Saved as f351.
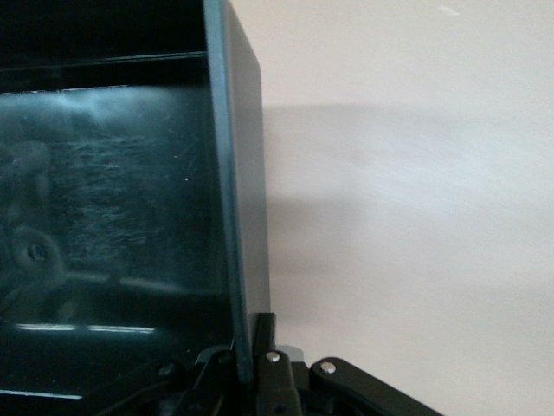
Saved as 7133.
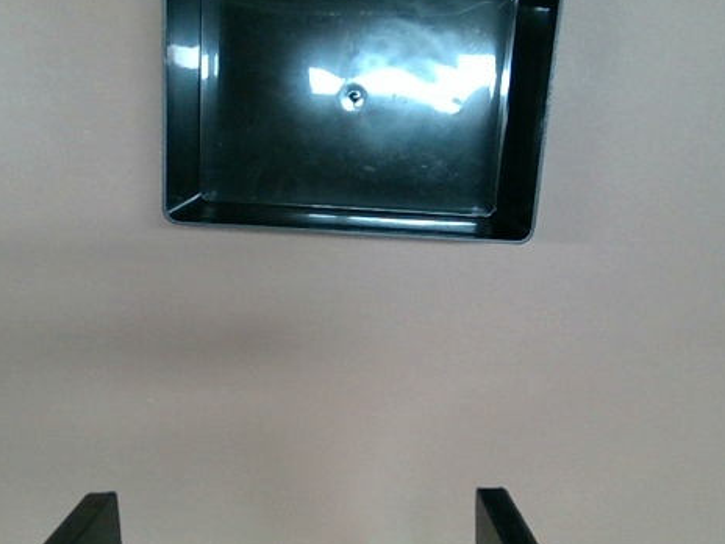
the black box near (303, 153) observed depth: 603 millimeters
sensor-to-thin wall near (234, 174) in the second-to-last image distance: 84 millimeters
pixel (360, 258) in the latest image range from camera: 626 millimeters
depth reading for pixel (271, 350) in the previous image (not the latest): 123 millimeters
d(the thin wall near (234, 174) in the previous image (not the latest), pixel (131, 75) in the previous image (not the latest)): 130 millimeters
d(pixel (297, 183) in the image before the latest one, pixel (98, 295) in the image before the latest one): 158 millimeters
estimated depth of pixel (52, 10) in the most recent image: 568 millimeters
